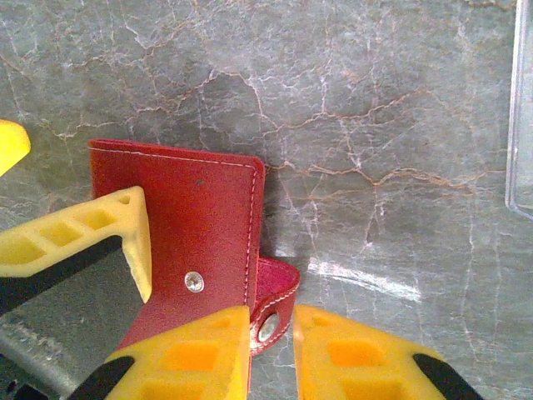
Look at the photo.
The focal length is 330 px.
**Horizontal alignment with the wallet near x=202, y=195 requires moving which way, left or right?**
left

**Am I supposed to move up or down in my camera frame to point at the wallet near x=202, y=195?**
up

